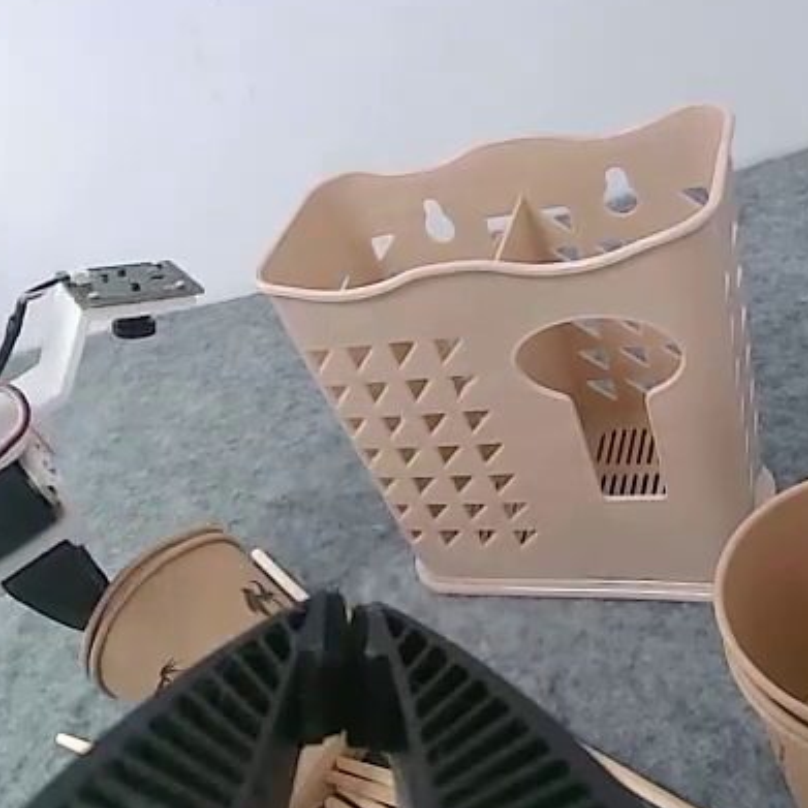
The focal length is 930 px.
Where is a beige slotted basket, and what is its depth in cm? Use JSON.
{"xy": [513, 315], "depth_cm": 27.2}
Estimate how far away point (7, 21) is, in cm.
53.7
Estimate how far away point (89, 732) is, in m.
0.40
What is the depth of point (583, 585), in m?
0.36
